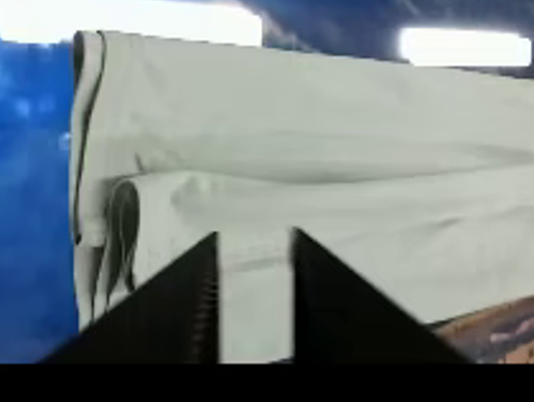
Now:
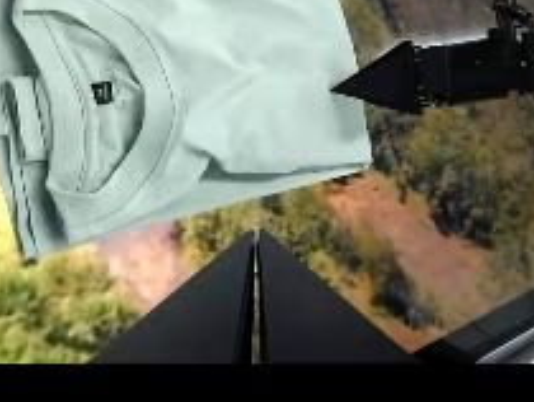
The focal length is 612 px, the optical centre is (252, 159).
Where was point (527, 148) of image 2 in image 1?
out of view
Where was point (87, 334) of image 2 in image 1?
out of view
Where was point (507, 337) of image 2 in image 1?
out of view
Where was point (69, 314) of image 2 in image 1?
out of view
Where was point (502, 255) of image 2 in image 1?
out of view
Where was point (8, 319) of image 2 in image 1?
out of view
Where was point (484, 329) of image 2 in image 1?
out of view
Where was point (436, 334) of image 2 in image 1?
out of view
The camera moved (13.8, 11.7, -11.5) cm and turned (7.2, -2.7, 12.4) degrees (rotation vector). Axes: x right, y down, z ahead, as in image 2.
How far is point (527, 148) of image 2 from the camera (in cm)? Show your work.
In image 1: out of view, so can't triangulate
Depth ≈ 79.5 cm
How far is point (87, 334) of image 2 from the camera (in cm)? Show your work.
In image 1: out of view, so can't triangulate
Depth ≈ 48.3 cm
